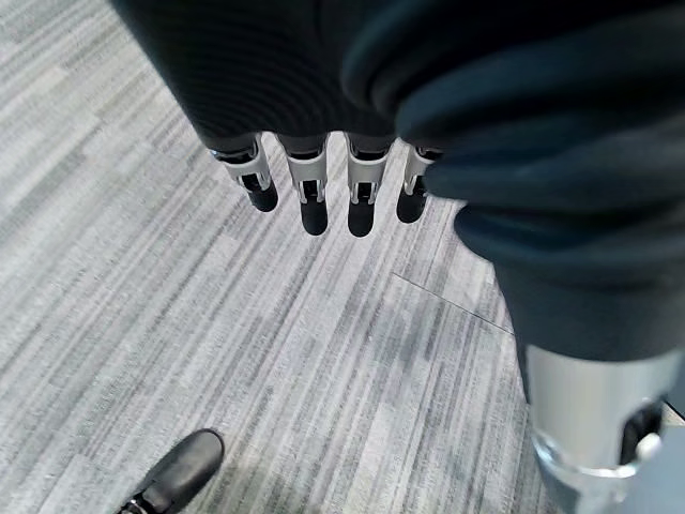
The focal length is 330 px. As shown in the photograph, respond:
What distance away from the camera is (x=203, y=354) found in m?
0.468

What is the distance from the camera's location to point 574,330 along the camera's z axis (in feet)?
0.299

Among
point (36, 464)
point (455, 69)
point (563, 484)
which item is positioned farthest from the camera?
point (36, 464)

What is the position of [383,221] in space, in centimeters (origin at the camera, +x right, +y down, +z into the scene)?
(6.2, -10.4, 61.9)

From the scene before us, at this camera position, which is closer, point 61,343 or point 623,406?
point 623,406

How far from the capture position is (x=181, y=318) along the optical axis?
0.474 m

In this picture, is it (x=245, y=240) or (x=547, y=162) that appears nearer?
(x=547, y=162)

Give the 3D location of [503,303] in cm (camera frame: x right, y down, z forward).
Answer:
(29.3, 5.0, 64.0)

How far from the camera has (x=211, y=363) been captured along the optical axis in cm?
46.7

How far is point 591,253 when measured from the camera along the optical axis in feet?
0.251

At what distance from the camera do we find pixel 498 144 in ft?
0.248

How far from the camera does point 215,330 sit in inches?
18.92

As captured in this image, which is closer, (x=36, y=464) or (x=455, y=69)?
(x=455, y=69)

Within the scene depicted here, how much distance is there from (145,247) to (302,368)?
0.290 m

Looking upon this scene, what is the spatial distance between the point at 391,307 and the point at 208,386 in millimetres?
301

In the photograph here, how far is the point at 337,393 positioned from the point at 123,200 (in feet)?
1.409

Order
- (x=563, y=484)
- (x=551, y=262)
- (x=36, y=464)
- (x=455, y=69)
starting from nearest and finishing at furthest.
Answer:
(x=455, y=69)
(x=551, y=262)
(x=563, y=484)
(x=36, y=464)

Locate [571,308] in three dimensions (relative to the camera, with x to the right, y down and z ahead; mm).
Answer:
(58, 8, 89)

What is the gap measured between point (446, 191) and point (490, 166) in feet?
0.049

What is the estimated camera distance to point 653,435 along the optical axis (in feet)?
0.330

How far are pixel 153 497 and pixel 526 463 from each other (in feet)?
1.779

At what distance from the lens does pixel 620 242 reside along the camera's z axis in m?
0.073

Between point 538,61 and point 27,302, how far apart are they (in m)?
0.589
